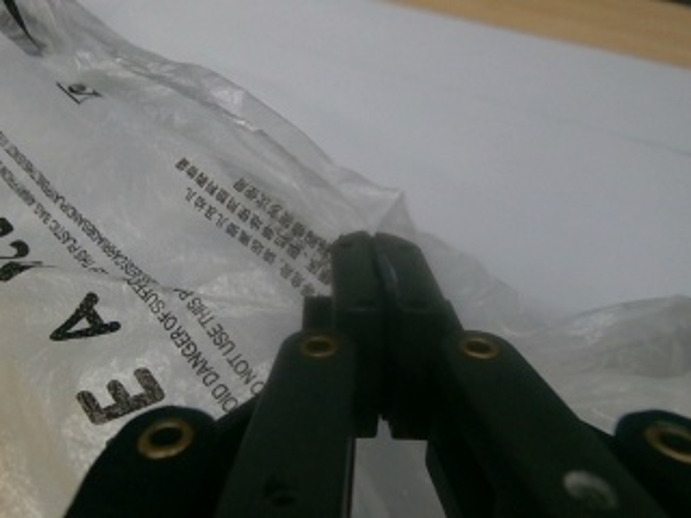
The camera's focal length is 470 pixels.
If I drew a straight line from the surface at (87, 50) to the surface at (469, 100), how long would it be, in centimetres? about 15.1 centimeters
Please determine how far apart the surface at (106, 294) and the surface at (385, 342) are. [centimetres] about 7.0 centimeters
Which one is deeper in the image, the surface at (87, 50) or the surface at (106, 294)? the surface at (87, 50)
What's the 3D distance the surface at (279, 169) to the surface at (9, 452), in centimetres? about 9.6 centimeters
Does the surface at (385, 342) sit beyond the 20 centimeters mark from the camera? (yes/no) no
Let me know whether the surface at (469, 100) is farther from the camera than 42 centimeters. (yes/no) no
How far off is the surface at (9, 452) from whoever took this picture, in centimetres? about 8.8 centimeters
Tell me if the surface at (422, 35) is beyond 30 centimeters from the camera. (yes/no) no
